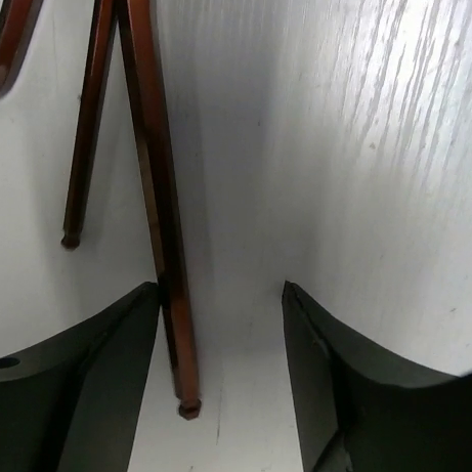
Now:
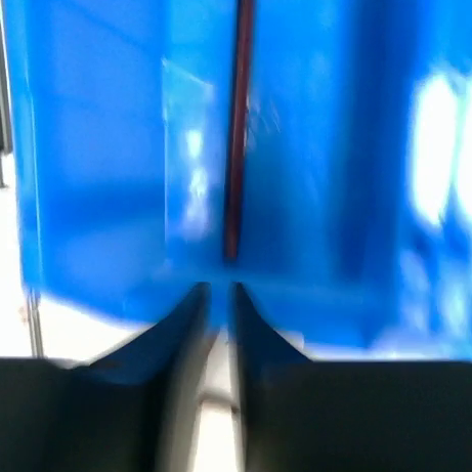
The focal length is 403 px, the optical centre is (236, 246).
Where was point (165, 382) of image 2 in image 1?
on the gripper
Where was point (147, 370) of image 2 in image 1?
on the gripper
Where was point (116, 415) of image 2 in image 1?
on the gripper
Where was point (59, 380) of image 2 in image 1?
on the gripper
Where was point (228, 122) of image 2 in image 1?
out of view
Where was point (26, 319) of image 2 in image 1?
out of view
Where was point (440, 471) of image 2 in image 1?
on the gripper
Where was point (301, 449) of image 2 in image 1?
on the gripper
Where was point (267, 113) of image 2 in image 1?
out of view
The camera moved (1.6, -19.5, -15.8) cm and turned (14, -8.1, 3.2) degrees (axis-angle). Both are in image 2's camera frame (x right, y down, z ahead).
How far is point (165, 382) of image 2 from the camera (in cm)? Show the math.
Same point in image 1: it moves with the camera, so can't triangulate
Estimated depth ~ 6.1 cm
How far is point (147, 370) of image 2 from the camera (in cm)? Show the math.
Same point in image 1: it moves with the camera, so can't triangulate
Estimated depth ~ 7.1 cm
